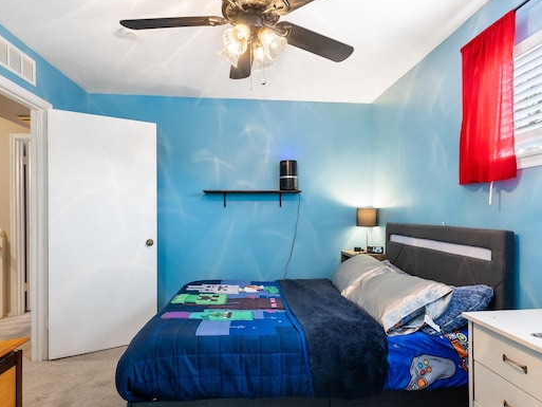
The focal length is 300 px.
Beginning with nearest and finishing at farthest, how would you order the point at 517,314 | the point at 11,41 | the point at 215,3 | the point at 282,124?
the point at 517,314 → the point at 215,3 → the point at 11,41 → the point at 282,124

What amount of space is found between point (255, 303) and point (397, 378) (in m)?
1.02

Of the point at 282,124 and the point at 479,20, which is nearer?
the point at 479,20

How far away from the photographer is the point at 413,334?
157 centimetres

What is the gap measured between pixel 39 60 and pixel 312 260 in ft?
10.5

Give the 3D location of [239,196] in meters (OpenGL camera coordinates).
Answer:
(-0.36, 0.08, -3.44)

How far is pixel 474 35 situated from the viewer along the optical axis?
1967mm

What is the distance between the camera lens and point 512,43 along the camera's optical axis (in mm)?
1622

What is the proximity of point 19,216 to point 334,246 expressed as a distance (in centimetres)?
388

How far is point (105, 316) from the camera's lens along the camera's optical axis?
112 inches

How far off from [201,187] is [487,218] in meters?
2.71

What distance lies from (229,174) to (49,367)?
2.37 metres

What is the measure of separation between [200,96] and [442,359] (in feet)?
10.7

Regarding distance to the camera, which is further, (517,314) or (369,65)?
(369,65)

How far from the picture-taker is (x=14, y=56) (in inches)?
90.7

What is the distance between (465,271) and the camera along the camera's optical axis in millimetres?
1835

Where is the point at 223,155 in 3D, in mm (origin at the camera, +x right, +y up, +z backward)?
(-542, 544, -3448)

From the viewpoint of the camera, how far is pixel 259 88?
319 cm

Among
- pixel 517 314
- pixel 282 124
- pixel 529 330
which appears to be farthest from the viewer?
pixel 282 124

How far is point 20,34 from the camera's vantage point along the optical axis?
2309mm

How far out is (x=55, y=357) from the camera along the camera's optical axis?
264cm

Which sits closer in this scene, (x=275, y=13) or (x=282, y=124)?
(x=275, y=13)

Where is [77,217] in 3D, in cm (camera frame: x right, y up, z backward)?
(-175, -13, -275)
